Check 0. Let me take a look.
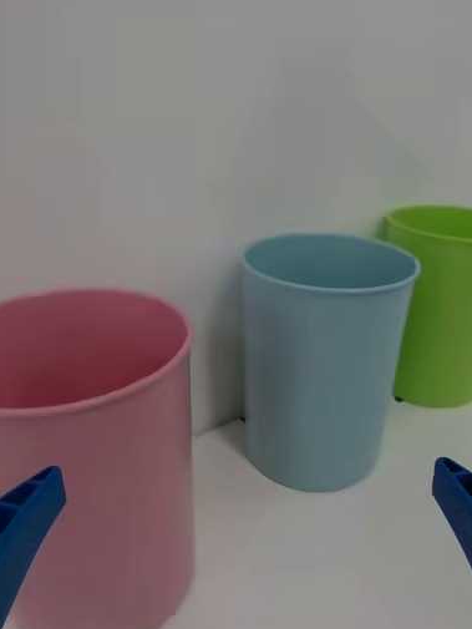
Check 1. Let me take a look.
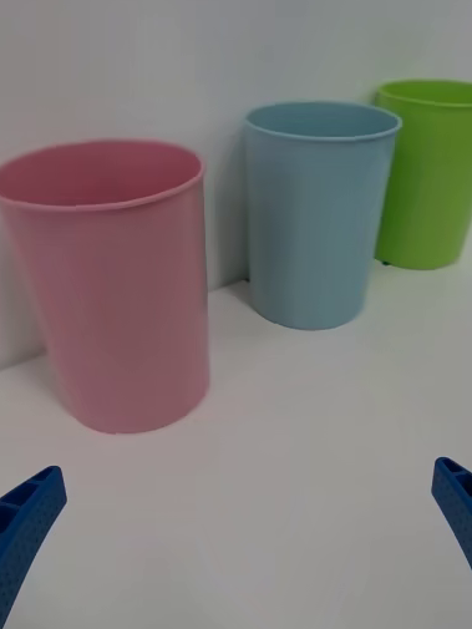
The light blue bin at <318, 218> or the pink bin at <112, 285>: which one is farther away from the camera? light blue bin
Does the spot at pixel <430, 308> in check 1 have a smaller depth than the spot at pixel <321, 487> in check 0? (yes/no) No
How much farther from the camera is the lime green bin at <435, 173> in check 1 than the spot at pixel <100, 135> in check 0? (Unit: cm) 22.1
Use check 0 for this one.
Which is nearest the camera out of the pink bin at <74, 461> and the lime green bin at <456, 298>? pink bin
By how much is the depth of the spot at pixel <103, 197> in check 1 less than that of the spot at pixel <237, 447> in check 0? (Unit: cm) 7.1
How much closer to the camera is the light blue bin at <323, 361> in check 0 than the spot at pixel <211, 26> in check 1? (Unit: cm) 9.3
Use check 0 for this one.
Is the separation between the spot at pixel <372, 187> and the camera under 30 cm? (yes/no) No
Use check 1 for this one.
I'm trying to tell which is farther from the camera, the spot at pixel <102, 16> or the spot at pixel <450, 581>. spot at pixel <102, 16>
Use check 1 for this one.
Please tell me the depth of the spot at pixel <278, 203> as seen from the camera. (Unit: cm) 50.6
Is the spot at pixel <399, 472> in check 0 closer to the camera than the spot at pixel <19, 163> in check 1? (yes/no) No
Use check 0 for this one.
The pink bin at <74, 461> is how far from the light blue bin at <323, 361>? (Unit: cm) 22.6
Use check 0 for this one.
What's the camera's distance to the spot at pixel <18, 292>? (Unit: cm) 40.1
